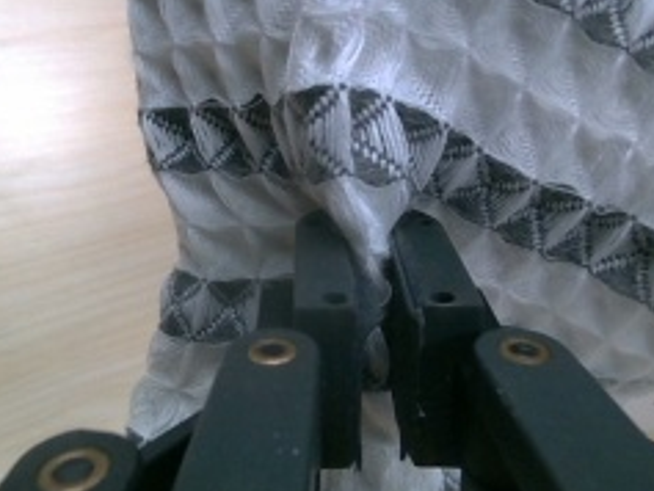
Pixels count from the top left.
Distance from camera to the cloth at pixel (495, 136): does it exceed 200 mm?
No.
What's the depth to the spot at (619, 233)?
Roughly 104 mm.
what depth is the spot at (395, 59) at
Roughly 94 mm.
